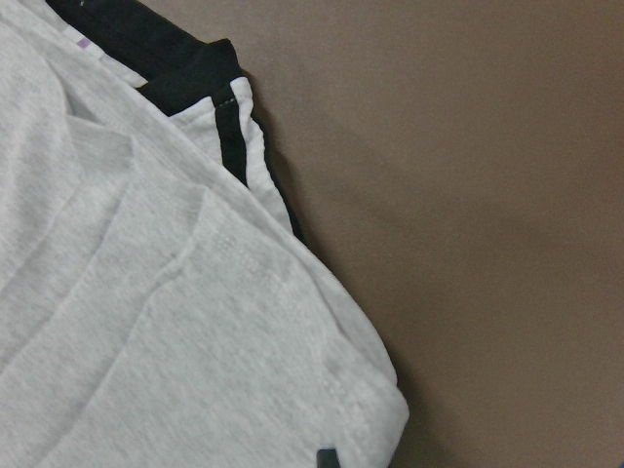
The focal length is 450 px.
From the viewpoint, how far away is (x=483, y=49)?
19.3 centimetres

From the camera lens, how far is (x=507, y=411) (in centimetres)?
18.1

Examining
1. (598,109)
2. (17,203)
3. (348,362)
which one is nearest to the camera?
(348,362)

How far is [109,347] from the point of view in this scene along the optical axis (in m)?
0.196

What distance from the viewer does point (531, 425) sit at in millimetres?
179

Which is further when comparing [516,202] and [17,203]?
[17,203]

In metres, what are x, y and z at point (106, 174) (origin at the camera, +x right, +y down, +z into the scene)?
(-0.095, -0.027, 0.206)

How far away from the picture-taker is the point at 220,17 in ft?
0.697

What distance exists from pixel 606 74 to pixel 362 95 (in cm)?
10.0

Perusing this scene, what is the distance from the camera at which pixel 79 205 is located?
207mm

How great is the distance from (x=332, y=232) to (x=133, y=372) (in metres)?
0.104

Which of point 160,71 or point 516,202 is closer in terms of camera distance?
point 516,202

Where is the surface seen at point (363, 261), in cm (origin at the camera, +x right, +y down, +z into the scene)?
(2.1, 1.3, 19.4)

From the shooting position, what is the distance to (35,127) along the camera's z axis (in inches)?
8.47

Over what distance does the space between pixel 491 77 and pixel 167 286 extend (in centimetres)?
16.5

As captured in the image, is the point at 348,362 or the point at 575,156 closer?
the point at 348,362

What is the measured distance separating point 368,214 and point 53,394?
159 mm

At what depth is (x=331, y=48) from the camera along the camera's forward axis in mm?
203

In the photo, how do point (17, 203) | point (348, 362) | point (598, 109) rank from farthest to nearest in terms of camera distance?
1. point (17, 203)
2. point (598, 109)
3. point (348, 362)

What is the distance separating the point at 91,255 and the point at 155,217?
3.6cm

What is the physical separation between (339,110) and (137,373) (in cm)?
14.3

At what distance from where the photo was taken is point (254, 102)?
20.7 centimetres

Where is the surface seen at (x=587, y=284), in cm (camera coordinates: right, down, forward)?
(11.0, 2.1, 18.0)
